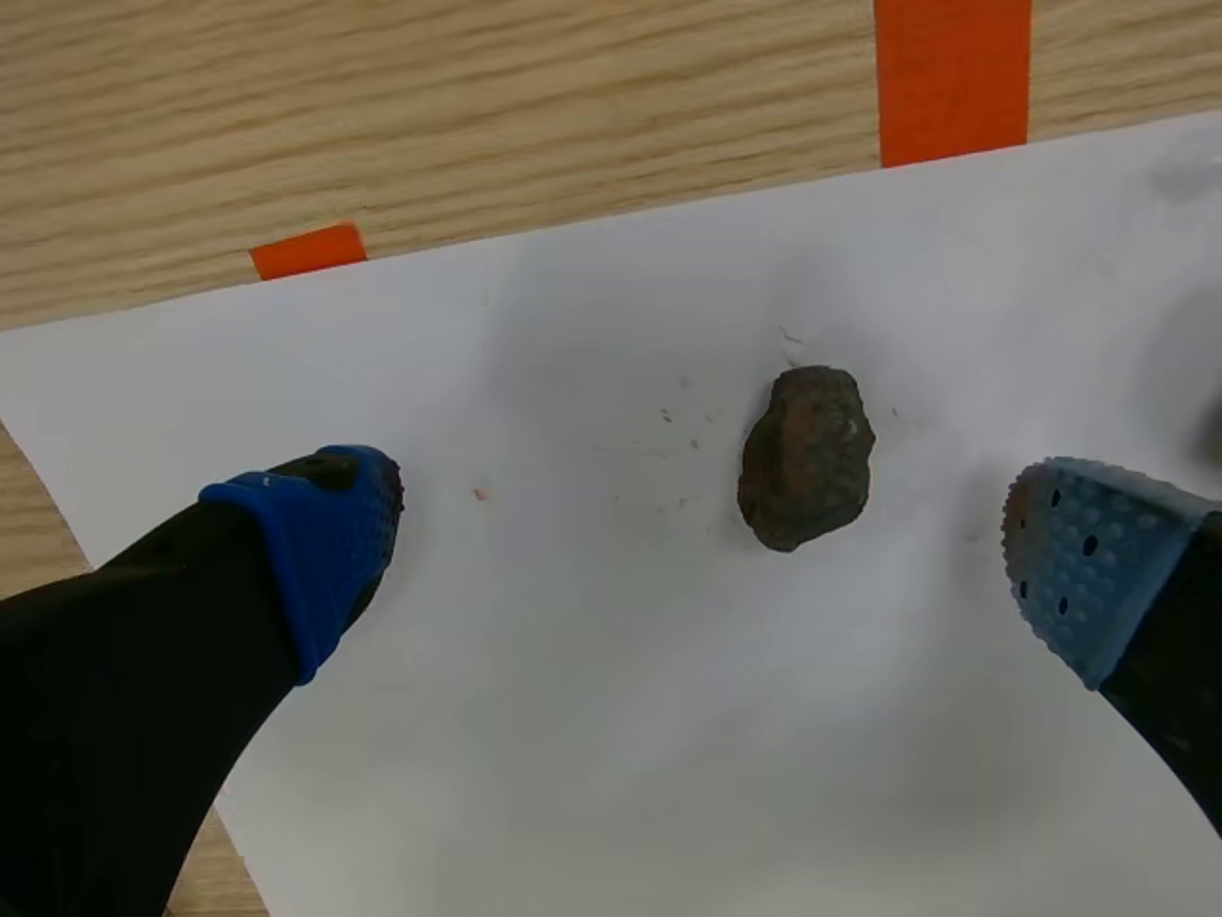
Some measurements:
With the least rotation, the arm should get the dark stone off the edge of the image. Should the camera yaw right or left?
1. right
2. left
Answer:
2.
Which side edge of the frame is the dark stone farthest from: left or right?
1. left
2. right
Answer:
1.
